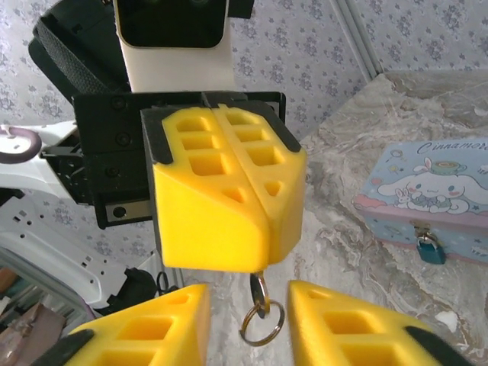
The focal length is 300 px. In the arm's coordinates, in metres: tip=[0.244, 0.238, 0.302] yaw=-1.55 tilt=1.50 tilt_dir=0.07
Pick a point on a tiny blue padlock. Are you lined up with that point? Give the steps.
Tiny blue padlock: at (431, 248)
Going straight down, the gripper lands at: (248, 296)
Offset right in the image: about 0.093 m
Offset up in the image: about 0.194 m
Image right, in the arm's axes = (cos(yaw), sin(yaw)) = (cos(-1.55), sin(-1.55)) = (0.021, -1.000)
Image up, in the arm's axes = (-sin(yaw), cos(yaw)) = (1.000, 0.021)
Move = offset right * image right + offset up * image up = 0.093 * (0.021, -1.000) + 0.194 * (1.000, 0.021) = (0.196, -0.089) m
Goal = tip + move = (0.244, 0.238) + (0.196, -0.089) = (0.440, 0.149) m
Length of the move = sqrt(0.196^2 + (-0.089)^2) = 0.215 m
Lined up (within 0.02 m)? 0.215 >= 0.02, so no
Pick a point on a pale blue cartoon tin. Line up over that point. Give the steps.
Pale blue cartoon tin: at (427, 184)
Going straight down, the gripper lands at: (248, 296)
Offset right in the image: about 0.127 m
Offset up in the image: about 0.238 m
Image right, in the arm's axes = (cos(yaw), sin(yaw)) = (cos(-1.55), sin(-1.55)) = (0.021, -1.000)
Image up, in the arm's axes = (-sin(yaw), cos(yaw)) = (1.000, 0.021)
Move = offset right * image right + offset up * image up = 0.127 * (0.021, -1.000) + 0.238 * (1.000, 0.021) = (0.241, -0.122) m
Goal = tip + move = (0.244, 0.238) + (0.241, -0.122) = (0.485, 0.116) m
Length of the move = sqrt(0.241^2 + (-0.122)^2) = 0.270 m
Lined up before moving (within 0.02 m)? 0.270 >= 0.02, so no
